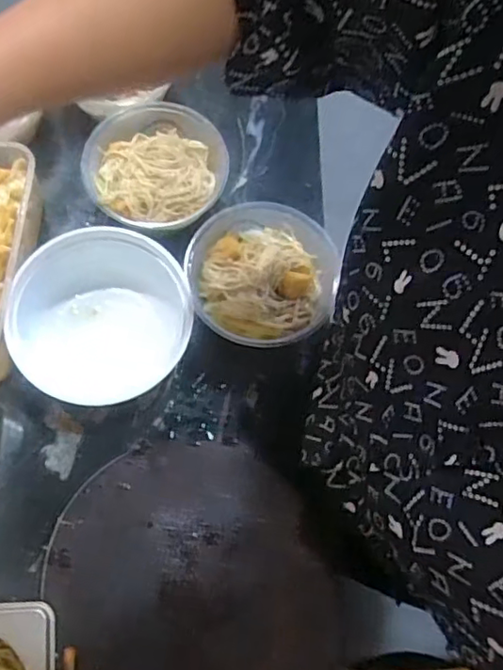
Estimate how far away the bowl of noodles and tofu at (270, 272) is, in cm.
57.5
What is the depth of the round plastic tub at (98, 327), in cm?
57.0
